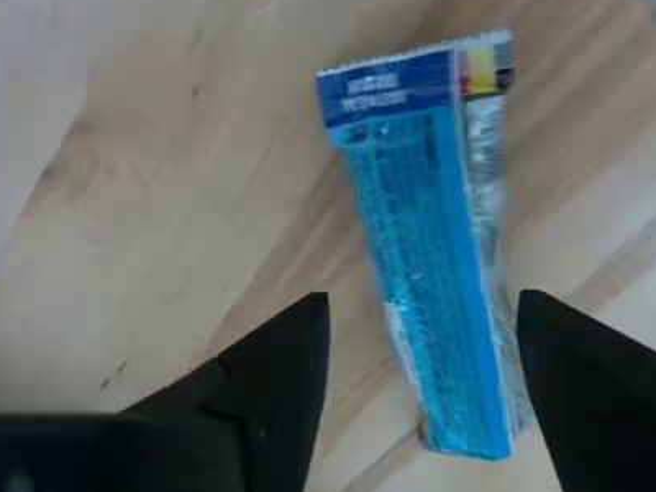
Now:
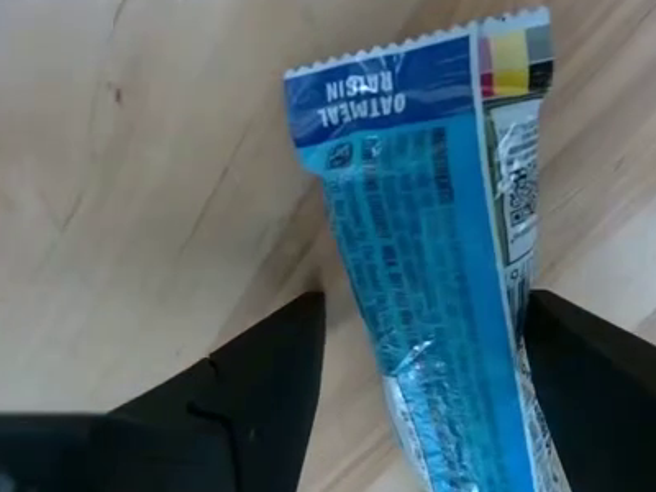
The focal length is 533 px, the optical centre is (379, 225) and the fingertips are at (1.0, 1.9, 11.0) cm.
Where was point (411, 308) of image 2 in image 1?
[408, 247]
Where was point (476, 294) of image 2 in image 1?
[454, 236]
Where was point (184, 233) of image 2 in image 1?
[238, 191]
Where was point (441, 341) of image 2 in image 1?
[430, 273]
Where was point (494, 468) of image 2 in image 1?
[470, 376]
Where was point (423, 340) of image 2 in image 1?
[417, 272]
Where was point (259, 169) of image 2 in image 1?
[298, 141]
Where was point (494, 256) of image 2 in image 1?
[467, 208]
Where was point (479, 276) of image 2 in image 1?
[457, 223]
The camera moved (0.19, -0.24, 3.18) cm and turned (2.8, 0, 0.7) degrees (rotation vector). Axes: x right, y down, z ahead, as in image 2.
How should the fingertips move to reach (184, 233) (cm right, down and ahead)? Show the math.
Same point in image 1: (238, 191)
Lens distortion: small
Without the rotation = (238, 191) rotated by (-2.8, 0, -0.7) degrees = (238, 219)
Parallax in x = 238 - 184 = 54 px
Pixels from centre = 238 - 379 = -141 px
Depth = (focal length × move right - pixels from centre × move ahead) / parallax = (533 × 0.19 - (-141) × 3.18) / 54 = (101.27 - (-448.38)) / 54 = 549.65 / 54 = 10.2 cm
Right of the camera = (x - centre x) × depth / focal length = (184 - 379) × 10.2 / 533 = -3.7 cm
Down from the camera = (y - centre y) × depth / focal length = (233 - 225) × 10.2 / 533 = 0.2 cm
Offset = (right, down, depth) - fingertips = (-3.7, 0.2, 10.2) - (1.0, 1.9, 11.0) = (-4.7, -1.7, -0.8) cm
Between the fingers? no
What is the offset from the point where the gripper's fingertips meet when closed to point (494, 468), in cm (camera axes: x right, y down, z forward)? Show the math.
Same point in image 1: (470, 376)
Lens distortion: small
Without the rotation = (470, 376) rotated by (-2.8, 0, -0.7) degrees = (473, 403)
Parallax in y = 403 - 468 = -65 px
Pixels from centre = 403 - 225 = 178 px
Depth = (focal length × move down - pixels from centre × move ahead) / parallax = (533 × (-0.24) - 178 × 3.18) / (-65) = (-127.92 - 566.04) / (-65) = -693.96 / (-65) = 10.7 cm
Right of the camera = (x - centre x) × depth / focal length = (494 - 379) × 10.7 / 533 = 2.3 cm
Down from the camera = (y - centre y) × depth / focal length = (468 - 225) × 10.7 / 533 = 4.9 cm
Offset = (right, down, depth) - fingertips = (2.3, 4.9, 10.7) - (1.0, 1.9, 11.0) = (1.3, 3.0, -0.3) cm
Between the fingers? no
